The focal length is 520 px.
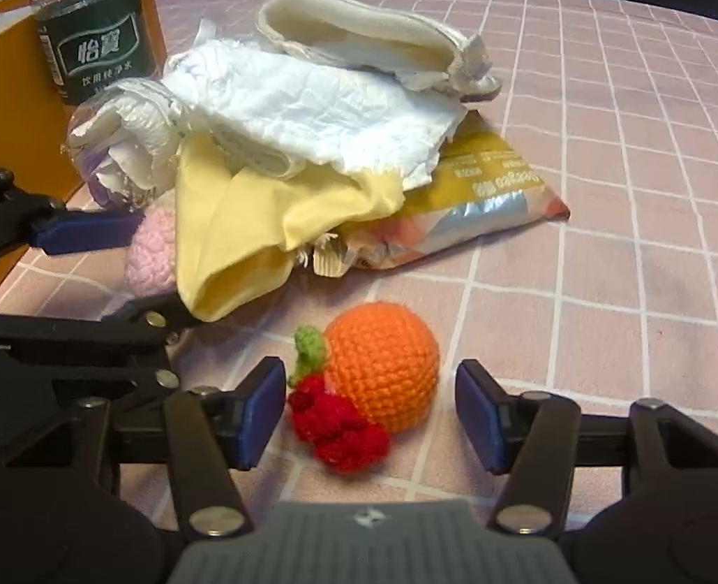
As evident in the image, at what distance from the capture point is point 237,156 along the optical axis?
0.649 ft

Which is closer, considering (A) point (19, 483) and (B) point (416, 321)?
(A) point (19, 483)

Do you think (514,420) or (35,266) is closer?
(514,420)

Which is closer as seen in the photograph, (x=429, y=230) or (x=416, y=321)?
(x=416, y=321)

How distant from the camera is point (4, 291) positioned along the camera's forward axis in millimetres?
241

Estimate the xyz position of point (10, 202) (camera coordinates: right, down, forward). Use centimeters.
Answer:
(-13.0, -3.0, 16.1)

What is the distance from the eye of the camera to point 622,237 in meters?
0.229

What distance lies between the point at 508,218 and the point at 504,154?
34 millimetres

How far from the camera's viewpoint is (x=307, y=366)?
142 millimetres

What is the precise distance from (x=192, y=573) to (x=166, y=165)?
0.687 feet

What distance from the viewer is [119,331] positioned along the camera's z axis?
149mm

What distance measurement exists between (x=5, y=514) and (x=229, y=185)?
157 millimetres

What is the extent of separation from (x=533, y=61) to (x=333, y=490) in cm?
36.3

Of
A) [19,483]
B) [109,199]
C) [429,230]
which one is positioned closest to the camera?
[19,483]

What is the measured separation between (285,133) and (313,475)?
0.403ft

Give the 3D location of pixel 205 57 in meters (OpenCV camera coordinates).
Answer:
(-0.060, -0.089, 0.181)

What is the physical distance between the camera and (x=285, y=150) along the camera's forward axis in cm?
19.0

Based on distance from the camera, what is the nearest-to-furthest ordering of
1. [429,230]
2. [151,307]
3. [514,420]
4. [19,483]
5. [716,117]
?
[19,483] → [514,420] → [151,307] → [429,230] → [716,117]

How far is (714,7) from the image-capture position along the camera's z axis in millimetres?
495

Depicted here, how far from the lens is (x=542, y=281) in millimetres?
215

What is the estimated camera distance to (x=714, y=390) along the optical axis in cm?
16.7

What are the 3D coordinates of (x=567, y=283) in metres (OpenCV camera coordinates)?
(0.090, -0.002, 0.213)

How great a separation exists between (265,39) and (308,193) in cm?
7.0
